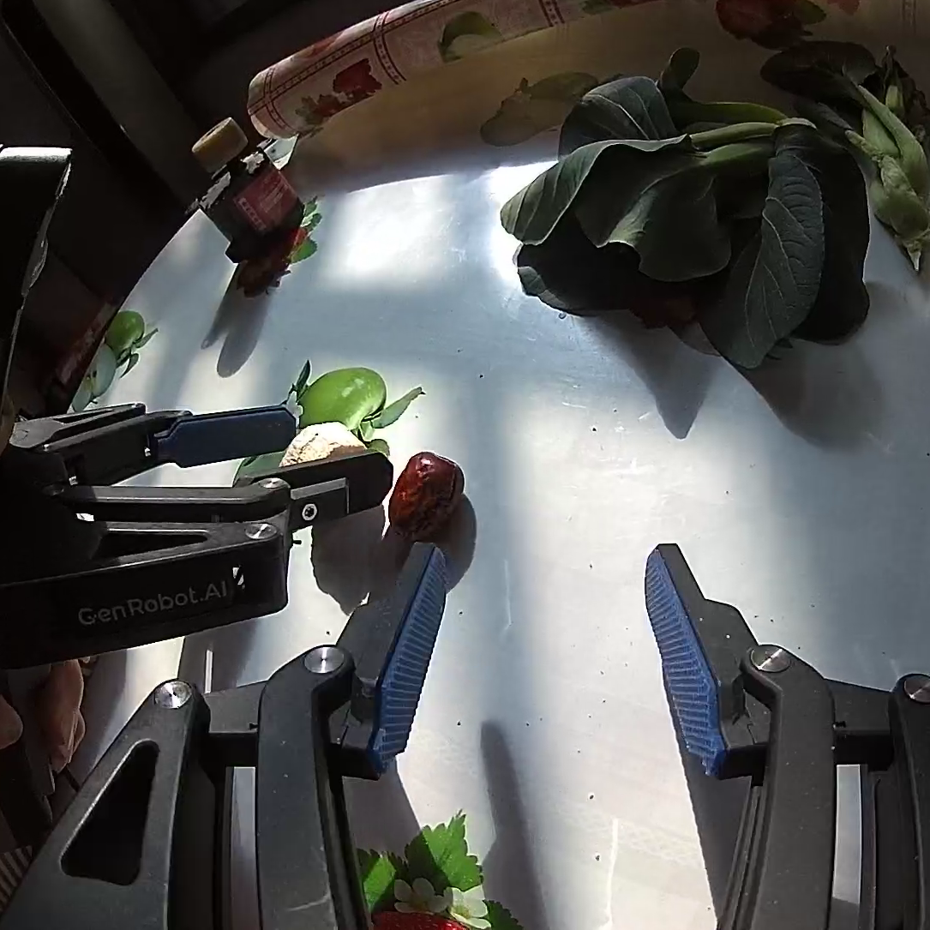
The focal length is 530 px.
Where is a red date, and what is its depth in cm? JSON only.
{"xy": [429, 487], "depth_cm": 15.6}
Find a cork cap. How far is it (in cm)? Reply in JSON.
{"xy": [225, 142], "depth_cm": 24.9}
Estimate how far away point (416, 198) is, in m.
0.278
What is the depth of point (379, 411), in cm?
19.9
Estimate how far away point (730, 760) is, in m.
0.063
